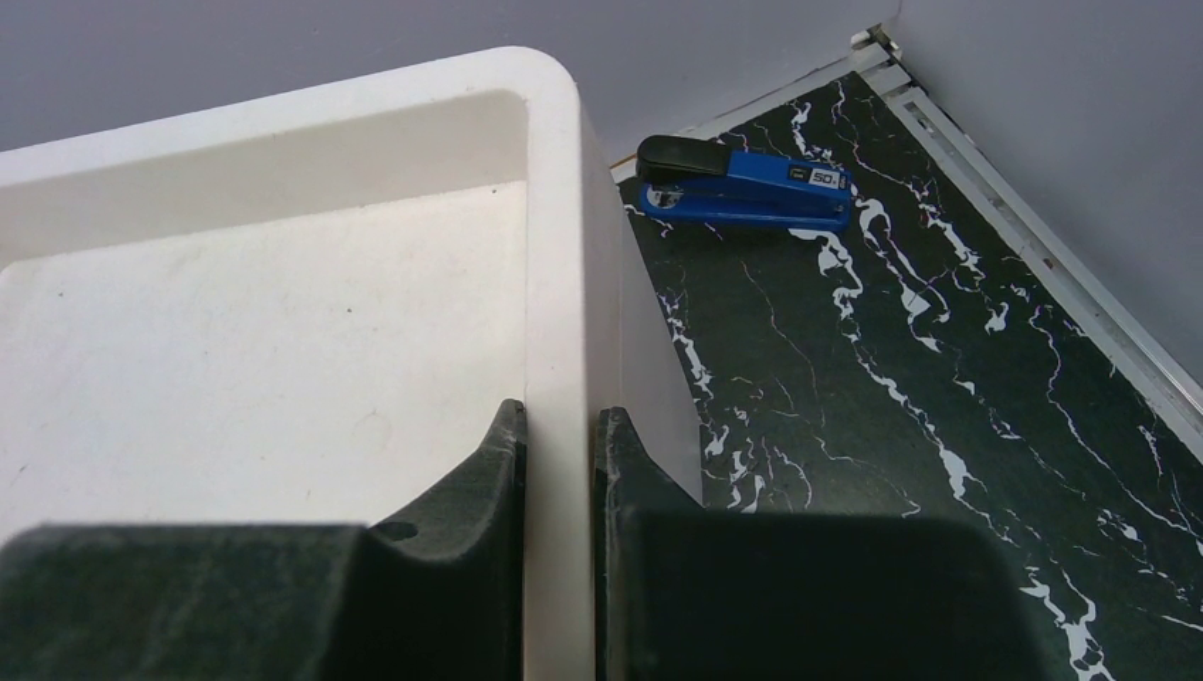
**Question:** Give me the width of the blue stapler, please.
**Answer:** About 4.8cm

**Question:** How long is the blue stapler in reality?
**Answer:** About 14.5cm

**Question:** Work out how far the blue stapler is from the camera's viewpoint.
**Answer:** About 42.6cm

